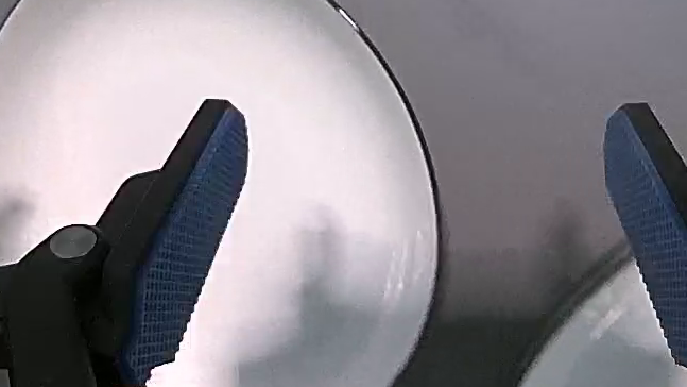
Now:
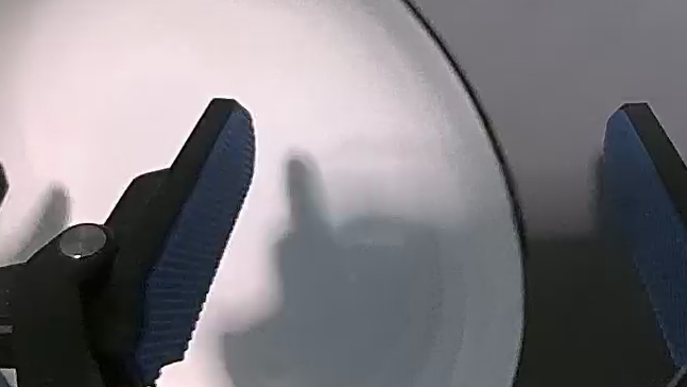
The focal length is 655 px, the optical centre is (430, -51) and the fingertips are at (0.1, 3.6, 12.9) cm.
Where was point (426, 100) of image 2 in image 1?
[375, 123]
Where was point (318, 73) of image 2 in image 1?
[287, 92]
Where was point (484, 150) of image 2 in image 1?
[419, 169]
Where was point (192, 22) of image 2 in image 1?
[188, 47]
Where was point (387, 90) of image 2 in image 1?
[344, 111]
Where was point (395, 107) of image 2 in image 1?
[349, 127]
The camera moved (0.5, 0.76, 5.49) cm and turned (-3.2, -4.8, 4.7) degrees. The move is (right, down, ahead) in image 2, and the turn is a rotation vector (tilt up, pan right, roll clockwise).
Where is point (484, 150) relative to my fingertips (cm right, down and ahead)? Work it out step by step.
In image 1: (419, 169)
Lens distortion: too large to triangulate
Depth by eye ≈ 11.4 cm
Right of the camera = (x - centre x) × depth / focal length = (484 - 430) × 11.4 / 655 = 0.9 cm
Down from the camera = (y - centre y) × depth / focal length = (150 - (-51)) × 11.4 / 655 = 3.5 cm
From the fingertips = (right, down, depth) - fingertips = (0.9, 3.5, 11.4) - (0.1, 3.6, 12.9) = (0.8, -0.1, -1.5) cm
Between the fingers? yes
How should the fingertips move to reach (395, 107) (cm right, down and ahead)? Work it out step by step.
In image 1: (349, 127)
Lens distortion: too large to triangulate
Depth by eye ≈ 13.5 cm
Right of the camera = (x - centre x) × depth / focal length = (395 - 430) × 13.5 / 655 = -0.7 cm
Down from the camera = (y - centre y) × depth / focal length = (107 - (-51)) × 13.5 / 655 = 3.3 cm
From the fingertips = (right, down, depth) - fingertips = (-0.7, 3.3, 13.5) - (0.1, 3.6, 12.9) = (-0.8, -0.3, 0.6) cm
Between the fingers? maybe
